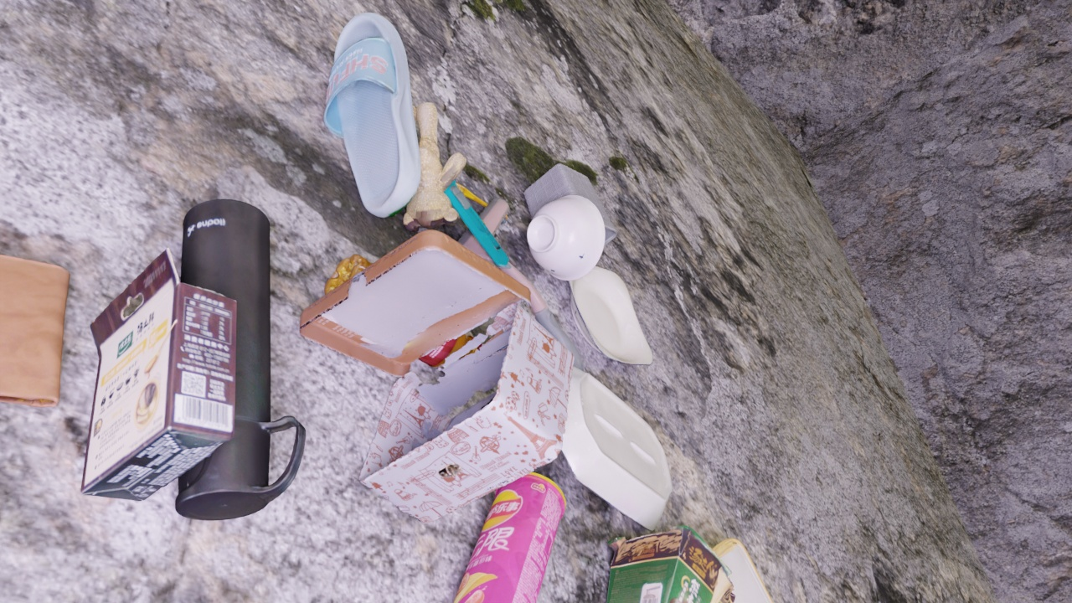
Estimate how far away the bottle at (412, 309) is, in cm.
76.6
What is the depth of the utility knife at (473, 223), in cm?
93.2
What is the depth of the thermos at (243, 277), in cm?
58.2
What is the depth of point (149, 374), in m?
0.47
